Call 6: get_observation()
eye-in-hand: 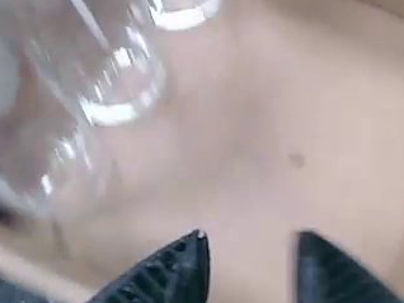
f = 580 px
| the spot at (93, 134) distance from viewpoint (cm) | 22 |
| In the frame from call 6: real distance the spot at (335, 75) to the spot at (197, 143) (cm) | 6 |
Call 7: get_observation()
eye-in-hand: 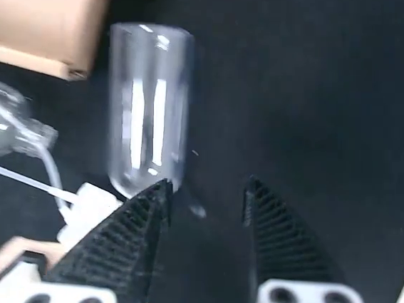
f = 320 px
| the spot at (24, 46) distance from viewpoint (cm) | 18 |
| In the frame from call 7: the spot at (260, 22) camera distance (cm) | 20 |
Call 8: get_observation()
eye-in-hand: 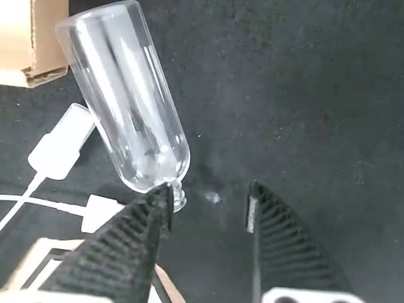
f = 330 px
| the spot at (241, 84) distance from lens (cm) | 19 |
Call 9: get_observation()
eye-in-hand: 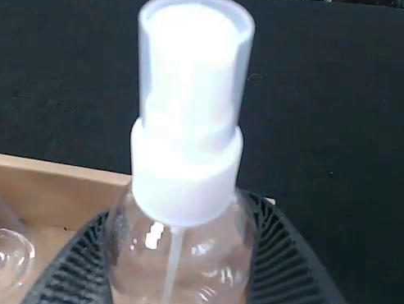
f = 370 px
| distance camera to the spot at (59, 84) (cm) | 29 |
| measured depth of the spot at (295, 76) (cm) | 29 |
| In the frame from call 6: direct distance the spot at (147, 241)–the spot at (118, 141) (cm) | 4 |
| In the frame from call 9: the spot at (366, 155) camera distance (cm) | 24 |
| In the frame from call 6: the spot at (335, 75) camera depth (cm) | 22 |
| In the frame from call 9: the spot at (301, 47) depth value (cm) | 32 |
